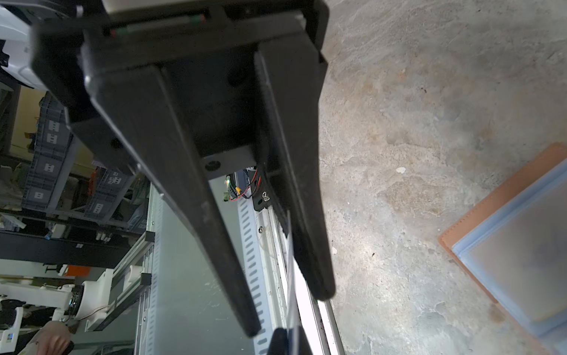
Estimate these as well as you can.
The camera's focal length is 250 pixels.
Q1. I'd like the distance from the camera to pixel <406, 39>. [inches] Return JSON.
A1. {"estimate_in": 12.3}

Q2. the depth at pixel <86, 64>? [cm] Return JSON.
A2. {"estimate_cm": 7.1}

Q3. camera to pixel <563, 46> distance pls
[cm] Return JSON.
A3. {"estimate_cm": 20.5}

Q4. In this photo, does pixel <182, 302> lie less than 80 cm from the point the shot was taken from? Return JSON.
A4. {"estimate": true}

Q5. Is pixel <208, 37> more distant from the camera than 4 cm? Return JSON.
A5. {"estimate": true}

